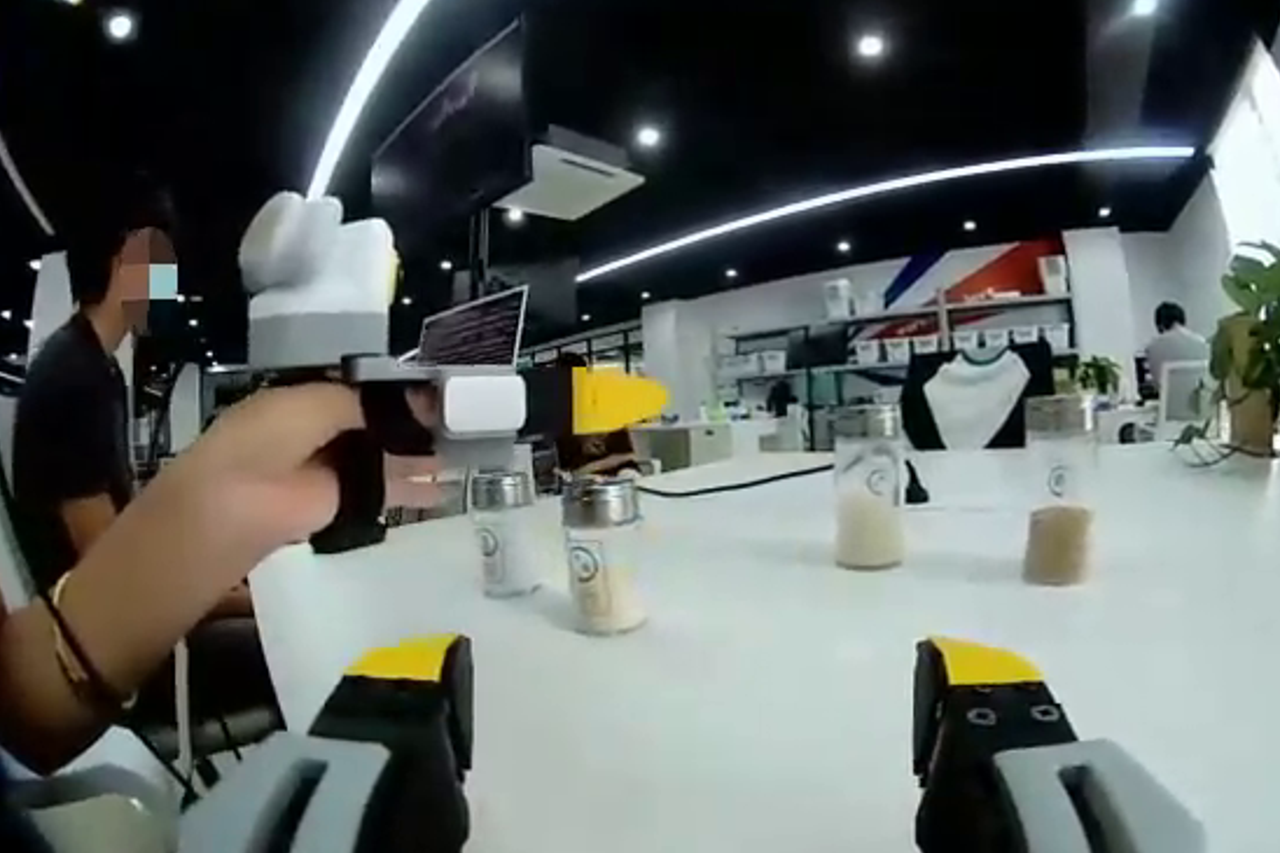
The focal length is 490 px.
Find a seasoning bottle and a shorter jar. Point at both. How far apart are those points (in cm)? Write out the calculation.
Seasoning bottle: at (601, 515), depth ≈ 26.2 cm
Shorter jar: at (498, 491), depth ≈ 33.0 cm
Gap across the image ≈ 8.8 cm
Depth gap = 33.0 - 26.2 = 6.8 cm
Total distance = sqrt(gap across the image^2 + depth gap^2) = sqrt(8.8^2 + 6.8^2) = 11.1 cm
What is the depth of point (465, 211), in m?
0.740
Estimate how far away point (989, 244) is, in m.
4.333
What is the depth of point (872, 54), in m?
1.797
